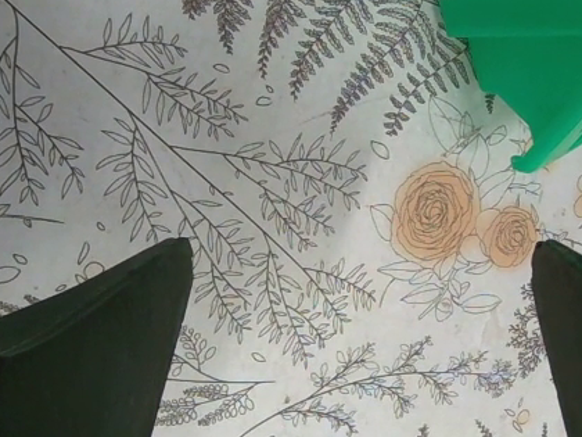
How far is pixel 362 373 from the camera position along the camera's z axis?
0.231 meters

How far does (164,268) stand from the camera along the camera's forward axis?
0.450 feet

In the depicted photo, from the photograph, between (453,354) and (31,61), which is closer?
(31,61)

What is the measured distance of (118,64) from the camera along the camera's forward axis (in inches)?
6.87

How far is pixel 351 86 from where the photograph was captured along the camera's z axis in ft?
0.656

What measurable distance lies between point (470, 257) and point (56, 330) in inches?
6.96

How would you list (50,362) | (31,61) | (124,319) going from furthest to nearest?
(31,61) → (124,319) → (50,362)

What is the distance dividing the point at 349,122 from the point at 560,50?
7.3 centimetres

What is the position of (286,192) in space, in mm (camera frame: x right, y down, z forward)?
(-1, -9, 201)

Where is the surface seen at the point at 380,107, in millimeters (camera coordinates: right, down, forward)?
(32, -39, 206)

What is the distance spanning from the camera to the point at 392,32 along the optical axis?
200 mm

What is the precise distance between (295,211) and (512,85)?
0.085 metres

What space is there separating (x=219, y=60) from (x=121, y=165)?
4.3cm

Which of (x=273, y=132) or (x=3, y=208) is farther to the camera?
(x=273, y=132)

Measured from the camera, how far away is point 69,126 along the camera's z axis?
17.5cm

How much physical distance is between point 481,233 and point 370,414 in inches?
3.29

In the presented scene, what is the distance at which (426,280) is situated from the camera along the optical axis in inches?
9.08

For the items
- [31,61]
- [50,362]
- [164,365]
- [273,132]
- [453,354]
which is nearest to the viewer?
[50,362]

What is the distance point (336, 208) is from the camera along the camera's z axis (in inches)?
8.25

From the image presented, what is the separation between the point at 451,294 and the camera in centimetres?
23.7

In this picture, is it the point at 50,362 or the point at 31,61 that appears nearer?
the point at 50,362

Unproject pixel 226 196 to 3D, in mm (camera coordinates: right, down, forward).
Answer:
(-20, -7, 195)
